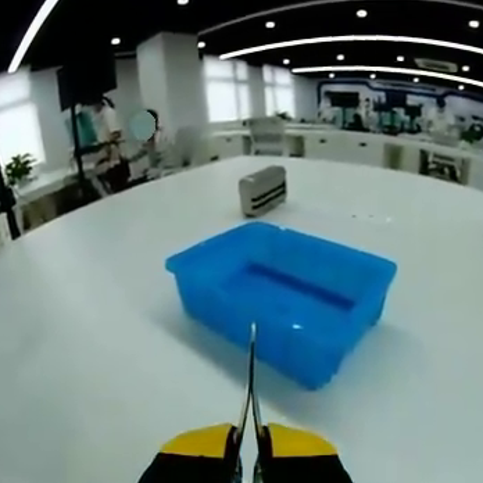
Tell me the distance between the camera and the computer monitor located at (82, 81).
Roughly 132 cm.
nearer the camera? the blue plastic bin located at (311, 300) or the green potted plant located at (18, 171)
The blue plastic bin.
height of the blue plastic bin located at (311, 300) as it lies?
Roughly 5 cm.
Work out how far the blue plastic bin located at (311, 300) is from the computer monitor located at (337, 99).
Roughly 579 cm.
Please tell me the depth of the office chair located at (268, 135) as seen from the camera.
Roughly 274 cm.
